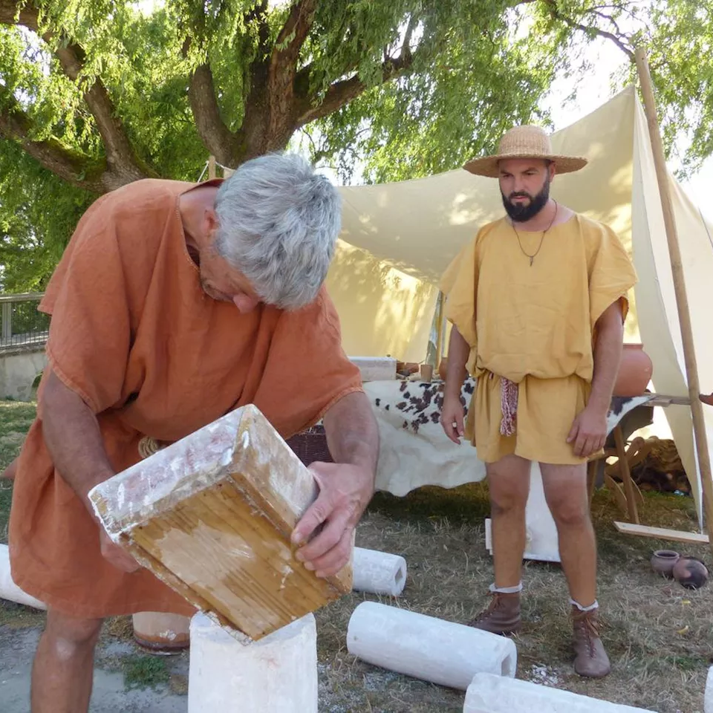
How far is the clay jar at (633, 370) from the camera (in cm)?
374.8
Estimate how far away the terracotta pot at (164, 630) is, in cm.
256.6
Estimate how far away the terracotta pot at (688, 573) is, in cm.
336.7
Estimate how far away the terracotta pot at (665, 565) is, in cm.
351.6
